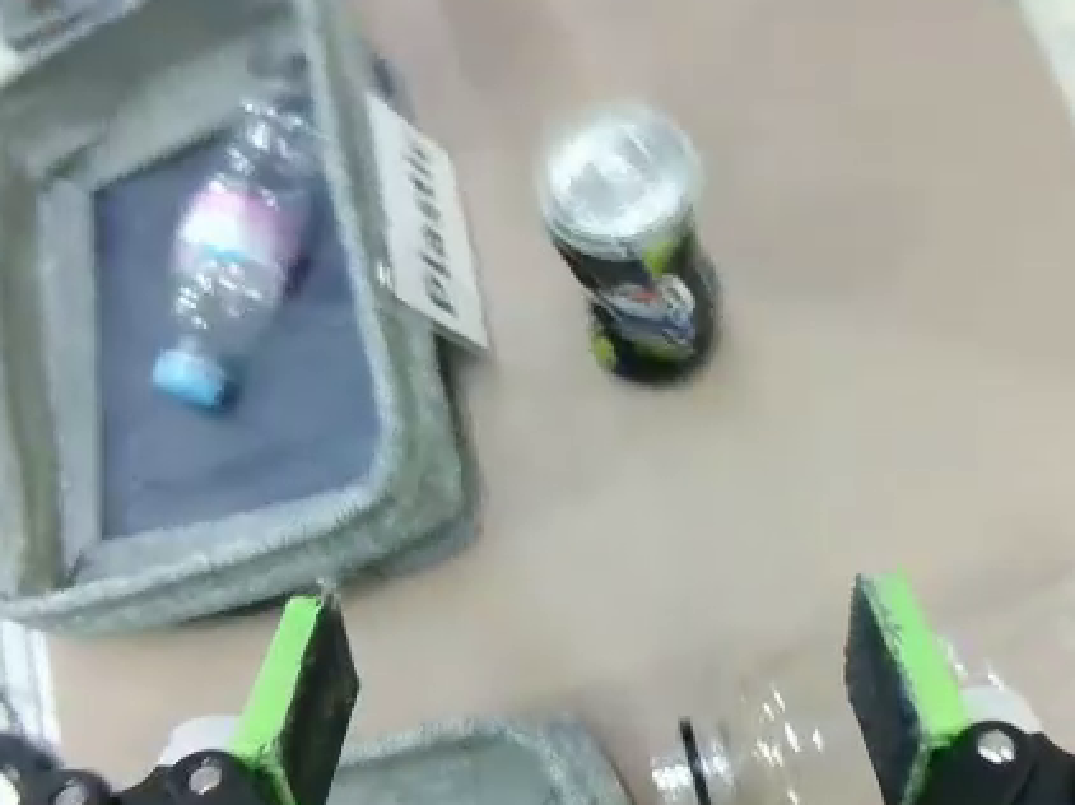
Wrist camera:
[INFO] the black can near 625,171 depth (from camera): 30 centimeters
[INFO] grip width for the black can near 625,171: 5 centimeters
